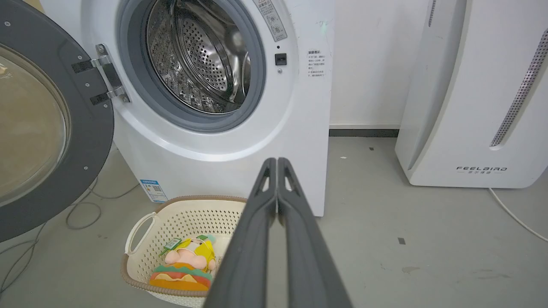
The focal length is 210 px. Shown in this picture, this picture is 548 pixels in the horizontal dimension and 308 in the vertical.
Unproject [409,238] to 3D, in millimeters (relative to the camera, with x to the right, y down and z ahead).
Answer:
(381, 243, 572)

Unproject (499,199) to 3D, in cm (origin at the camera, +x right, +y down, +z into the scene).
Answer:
(71.4, 15.2, 62.5)

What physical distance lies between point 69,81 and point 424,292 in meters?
0.897

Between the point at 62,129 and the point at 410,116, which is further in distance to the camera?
the point at 410,116

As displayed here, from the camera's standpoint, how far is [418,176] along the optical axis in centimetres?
68.3

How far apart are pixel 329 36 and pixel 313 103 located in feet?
0.400

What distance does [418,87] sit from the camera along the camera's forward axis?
0.632 metres

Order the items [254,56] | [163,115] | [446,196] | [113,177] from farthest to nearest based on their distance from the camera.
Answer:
[113,177] > [446,196] > [163,115] > [254,56]

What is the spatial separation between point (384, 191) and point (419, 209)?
11.4 centimetres

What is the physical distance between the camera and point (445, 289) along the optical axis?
460 mm

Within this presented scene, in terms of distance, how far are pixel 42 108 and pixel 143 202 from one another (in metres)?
0.507

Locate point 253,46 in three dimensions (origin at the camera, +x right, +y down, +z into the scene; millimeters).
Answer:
(-37, -200, 399)

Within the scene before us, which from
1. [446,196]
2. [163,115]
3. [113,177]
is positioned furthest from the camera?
[113,177]

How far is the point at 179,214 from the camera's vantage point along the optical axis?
59.3 cm

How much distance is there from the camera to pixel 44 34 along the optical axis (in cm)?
36.3

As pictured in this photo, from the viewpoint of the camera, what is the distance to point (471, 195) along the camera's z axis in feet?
2.155

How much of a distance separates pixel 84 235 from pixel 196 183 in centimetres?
47.0

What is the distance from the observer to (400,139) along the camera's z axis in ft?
2.580

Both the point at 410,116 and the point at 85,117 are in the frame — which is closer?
the point at 85,117

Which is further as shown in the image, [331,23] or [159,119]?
[159,119]

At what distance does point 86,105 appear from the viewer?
0.448 meters

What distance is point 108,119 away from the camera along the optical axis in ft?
1.623

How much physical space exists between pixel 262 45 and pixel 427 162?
1.983ft
